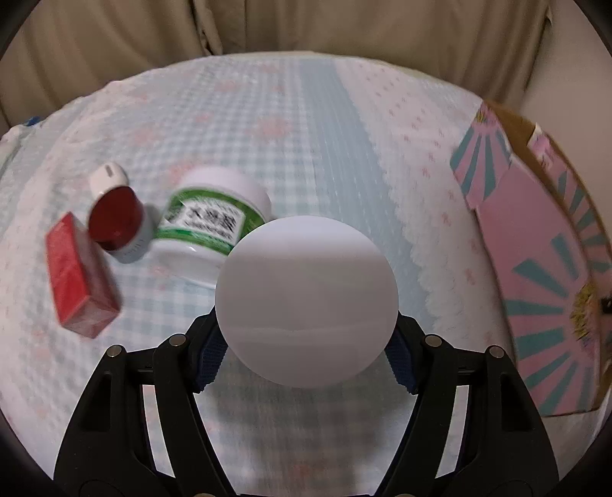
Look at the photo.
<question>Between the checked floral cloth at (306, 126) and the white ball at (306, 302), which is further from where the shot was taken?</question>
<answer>The checked floral cloth</answer>
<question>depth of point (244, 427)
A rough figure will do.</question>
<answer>0.11 meters</answer>
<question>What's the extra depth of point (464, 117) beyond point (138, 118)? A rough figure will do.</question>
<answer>0.08 meters</answer>
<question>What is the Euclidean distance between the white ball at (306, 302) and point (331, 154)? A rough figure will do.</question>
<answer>0.19 meters</answer>
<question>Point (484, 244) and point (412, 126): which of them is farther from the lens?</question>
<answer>Point (412, 126)</answer>
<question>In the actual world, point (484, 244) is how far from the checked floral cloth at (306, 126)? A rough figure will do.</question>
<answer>0.24 meters</answer>
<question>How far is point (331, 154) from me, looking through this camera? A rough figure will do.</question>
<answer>0.23 meters</answer>
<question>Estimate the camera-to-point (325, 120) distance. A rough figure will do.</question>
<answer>0.27 meters</answer>
